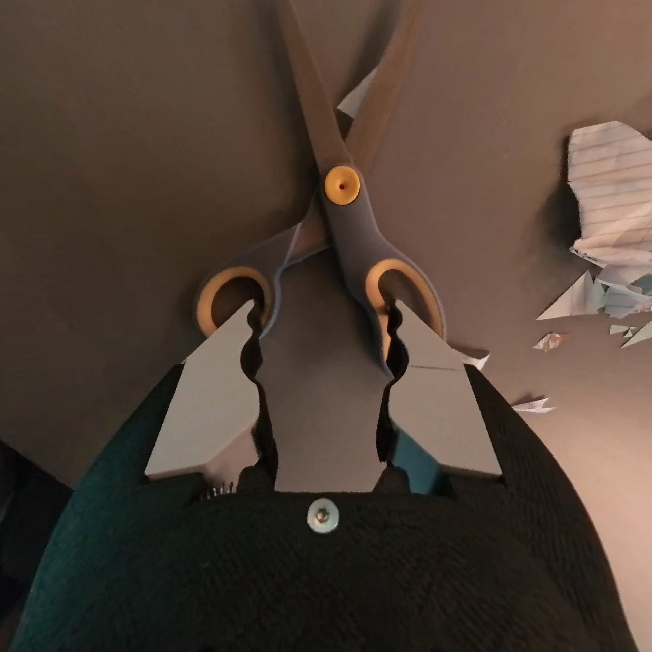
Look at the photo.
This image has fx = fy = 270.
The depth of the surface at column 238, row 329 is 108 mm.
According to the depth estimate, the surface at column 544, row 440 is 172 mm from the camera.
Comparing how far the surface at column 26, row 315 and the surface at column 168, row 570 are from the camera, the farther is the surface at column 26, row 315.
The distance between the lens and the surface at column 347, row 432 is 172 mm.
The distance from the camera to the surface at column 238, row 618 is 39 mm.
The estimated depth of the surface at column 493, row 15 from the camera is 126 mm.
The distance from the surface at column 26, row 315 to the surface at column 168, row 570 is 189 mm.
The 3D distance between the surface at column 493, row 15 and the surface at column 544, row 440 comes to 228 mm.
